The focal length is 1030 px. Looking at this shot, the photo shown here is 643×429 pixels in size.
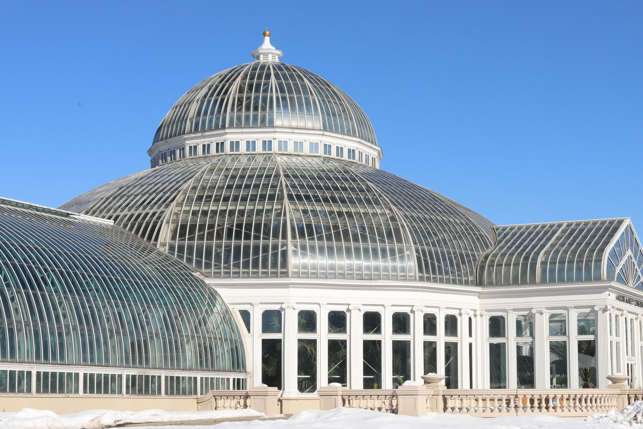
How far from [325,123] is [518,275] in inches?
672

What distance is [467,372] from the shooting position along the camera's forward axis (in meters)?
60.3

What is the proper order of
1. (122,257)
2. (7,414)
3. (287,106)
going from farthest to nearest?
(287,106) → (122,257) → (7,414)

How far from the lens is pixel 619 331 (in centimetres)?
6123

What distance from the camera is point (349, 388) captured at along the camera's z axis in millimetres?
52795

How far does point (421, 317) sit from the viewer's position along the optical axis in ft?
190

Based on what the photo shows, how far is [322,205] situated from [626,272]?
1980 cm

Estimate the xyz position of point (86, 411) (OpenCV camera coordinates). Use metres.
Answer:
(-8.54, 7.17, 37.15)

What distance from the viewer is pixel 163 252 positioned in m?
57.0

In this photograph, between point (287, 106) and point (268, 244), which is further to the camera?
point (287, 106)

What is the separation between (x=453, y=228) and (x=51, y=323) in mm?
27353

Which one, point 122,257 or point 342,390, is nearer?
point 342,390

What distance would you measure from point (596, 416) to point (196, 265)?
83.4 feet

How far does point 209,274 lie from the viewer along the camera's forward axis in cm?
5621

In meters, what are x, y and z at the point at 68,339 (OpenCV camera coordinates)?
(-10.90, 5.39, 44.07)

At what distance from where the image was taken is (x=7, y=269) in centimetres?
4320

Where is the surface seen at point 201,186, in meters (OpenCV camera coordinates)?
(-7.01, -1.60, 59.88)

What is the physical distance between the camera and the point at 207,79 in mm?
72802

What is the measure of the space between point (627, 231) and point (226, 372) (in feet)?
90.6

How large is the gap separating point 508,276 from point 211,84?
967 inches

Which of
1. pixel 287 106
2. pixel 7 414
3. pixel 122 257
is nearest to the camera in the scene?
pixel 7 414

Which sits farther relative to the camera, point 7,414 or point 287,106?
point 287,106

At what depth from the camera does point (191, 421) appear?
3823 cm
